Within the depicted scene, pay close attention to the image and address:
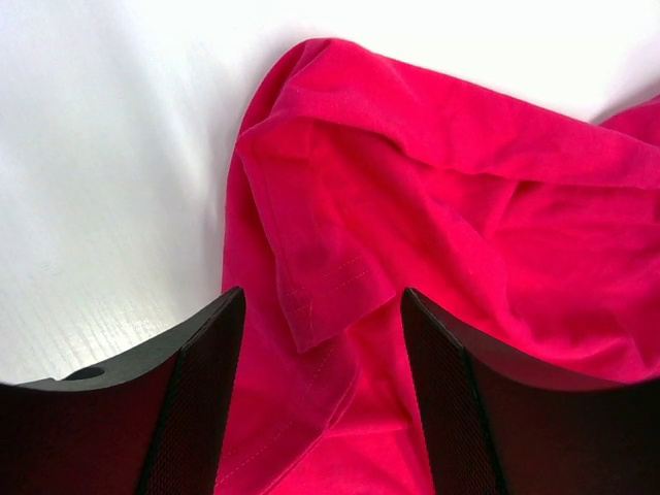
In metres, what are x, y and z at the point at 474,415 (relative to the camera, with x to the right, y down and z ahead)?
(0.028, 0.032, 0.079)

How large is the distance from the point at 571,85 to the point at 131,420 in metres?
0.273

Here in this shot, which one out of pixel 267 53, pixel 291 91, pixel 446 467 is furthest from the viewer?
pixel 267 53

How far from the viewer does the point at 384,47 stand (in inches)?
7.71

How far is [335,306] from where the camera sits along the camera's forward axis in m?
0.164

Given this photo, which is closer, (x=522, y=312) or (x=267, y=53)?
(x=267, y=53)

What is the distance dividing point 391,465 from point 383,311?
3.64 inches

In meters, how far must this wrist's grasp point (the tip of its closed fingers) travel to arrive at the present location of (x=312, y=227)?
0.036

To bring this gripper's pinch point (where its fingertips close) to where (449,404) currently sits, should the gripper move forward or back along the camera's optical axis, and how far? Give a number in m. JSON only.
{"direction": "back", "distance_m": 0.054}

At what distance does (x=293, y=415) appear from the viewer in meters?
0.165

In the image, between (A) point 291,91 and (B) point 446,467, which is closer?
(B) point 446,467

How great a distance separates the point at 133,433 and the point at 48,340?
130mm

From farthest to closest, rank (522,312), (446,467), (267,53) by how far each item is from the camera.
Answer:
(522,312) → (267,53) → (446,467)

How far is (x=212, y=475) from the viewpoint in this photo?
0.110 m

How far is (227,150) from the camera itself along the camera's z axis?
178mm

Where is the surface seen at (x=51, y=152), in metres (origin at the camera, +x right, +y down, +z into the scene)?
(-0.110, -0.038, 0.157)

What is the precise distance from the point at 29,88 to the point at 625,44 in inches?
12.41

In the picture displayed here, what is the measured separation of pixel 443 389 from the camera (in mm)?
100

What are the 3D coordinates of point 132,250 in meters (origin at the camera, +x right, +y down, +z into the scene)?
(-0.084, 0.000, 0.170)

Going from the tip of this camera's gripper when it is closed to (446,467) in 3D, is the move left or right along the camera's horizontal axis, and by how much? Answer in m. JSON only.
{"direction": "right", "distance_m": 0.031}

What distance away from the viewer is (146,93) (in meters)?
0.166

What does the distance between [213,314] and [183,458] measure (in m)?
0.040

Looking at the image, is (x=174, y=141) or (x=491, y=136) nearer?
(x=174, y=141)

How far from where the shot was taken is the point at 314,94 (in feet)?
0.514

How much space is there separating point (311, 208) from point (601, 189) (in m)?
0.178

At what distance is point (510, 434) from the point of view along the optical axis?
2.49 inches

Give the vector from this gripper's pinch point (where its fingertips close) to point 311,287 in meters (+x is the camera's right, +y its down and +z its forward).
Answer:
(-0.004, -0.003, 0.014)
